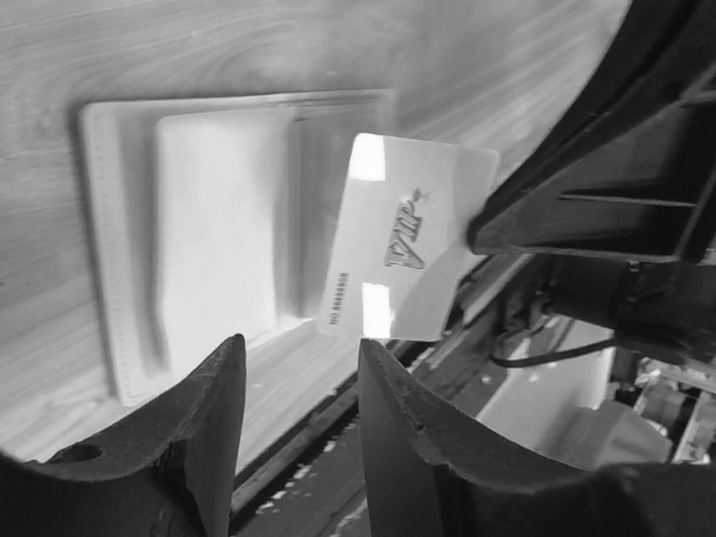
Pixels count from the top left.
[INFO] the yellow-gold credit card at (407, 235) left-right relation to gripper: right
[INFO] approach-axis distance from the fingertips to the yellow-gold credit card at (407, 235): 6.3cm
